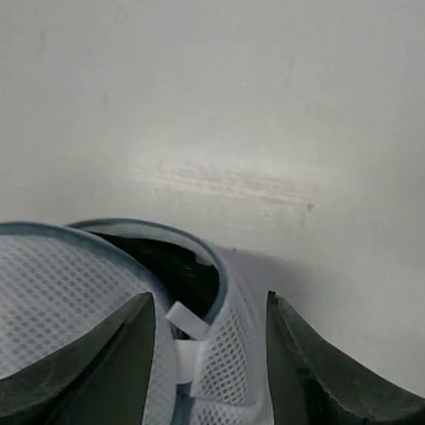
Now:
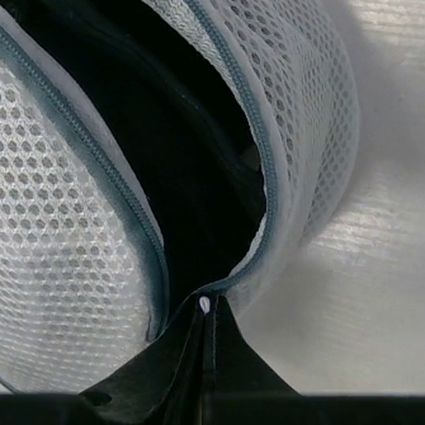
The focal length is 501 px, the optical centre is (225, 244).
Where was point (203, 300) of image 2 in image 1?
on the gripper
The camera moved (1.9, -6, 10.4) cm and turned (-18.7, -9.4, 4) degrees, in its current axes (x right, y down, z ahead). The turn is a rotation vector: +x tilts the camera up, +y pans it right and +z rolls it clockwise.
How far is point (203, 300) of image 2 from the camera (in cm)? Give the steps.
Match in image 1: it moves with the camera, so can't triangulate
Depth ≈ 13.7 cm
